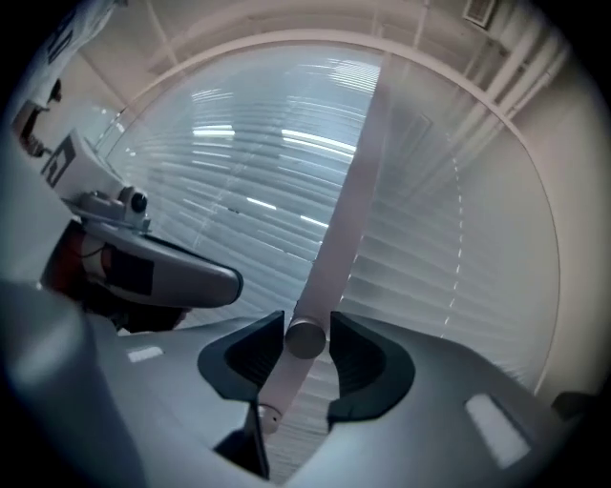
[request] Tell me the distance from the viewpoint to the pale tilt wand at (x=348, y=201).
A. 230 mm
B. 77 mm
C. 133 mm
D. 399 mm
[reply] C
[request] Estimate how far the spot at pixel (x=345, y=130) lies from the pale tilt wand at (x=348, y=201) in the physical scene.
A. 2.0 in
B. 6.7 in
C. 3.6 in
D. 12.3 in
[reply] B
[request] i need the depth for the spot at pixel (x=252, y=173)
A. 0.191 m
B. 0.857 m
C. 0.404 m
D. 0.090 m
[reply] A
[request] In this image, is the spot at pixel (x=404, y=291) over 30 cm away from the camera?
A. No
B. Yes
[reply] A
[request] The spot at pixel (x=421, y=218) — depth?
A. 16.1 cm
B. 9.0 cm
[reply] A
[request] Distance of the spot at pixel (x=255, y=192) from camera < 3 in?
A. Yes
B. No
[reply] B
